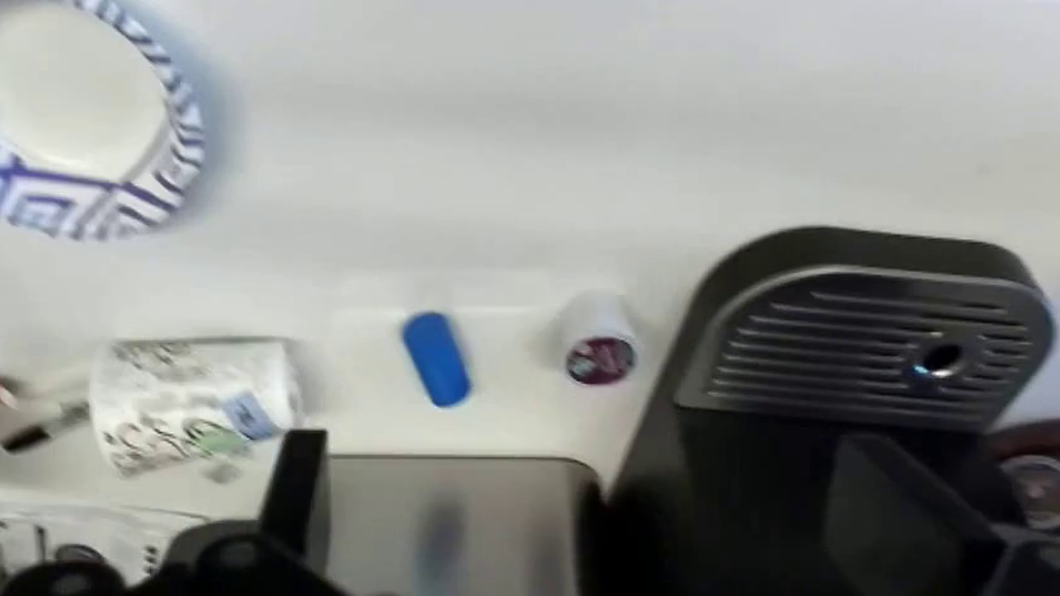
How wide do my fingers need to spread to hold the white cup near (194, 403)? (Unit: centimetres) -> roughly 7.6 centimetres
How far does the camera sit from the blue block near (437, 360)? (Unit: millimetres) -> roughly 574 millimetres
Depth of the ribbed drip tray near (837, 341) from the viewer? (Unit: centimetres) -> roughly 52.9 centimetres
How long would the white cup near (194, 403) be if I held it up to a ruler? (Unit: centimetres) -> roughly 12.7 centimetres
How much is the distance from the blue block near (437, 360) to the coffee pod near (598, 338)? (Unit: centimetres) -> roughly 10.1 centimetres
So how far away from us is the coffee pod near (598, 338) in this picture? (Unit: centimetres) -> roughly 53.1 centimetres
